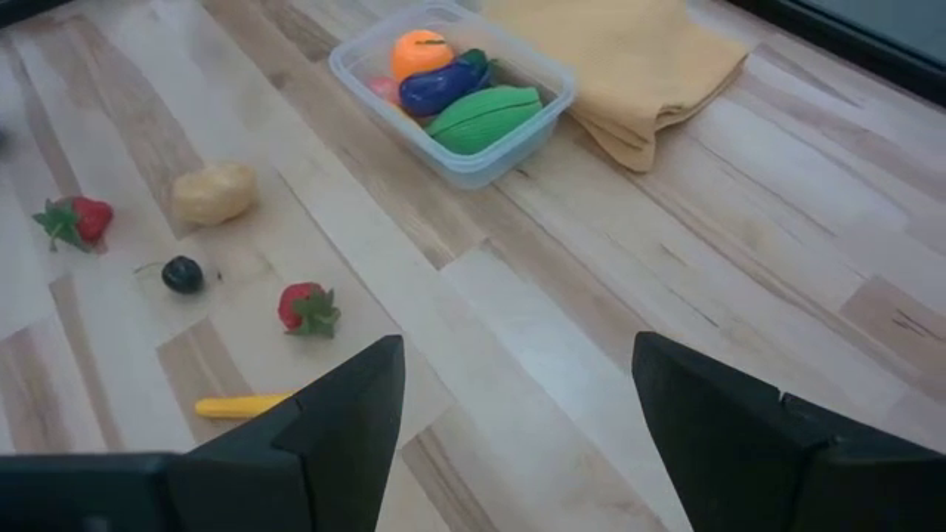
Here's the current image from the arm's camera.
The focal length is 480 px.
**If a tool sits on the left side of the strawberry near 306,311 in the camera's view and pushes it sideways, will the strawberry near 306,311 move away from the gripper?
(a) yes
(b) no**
(b) no

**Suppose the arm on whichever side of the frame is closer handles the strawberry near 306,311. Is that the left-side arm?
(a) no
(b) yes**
(b) yes

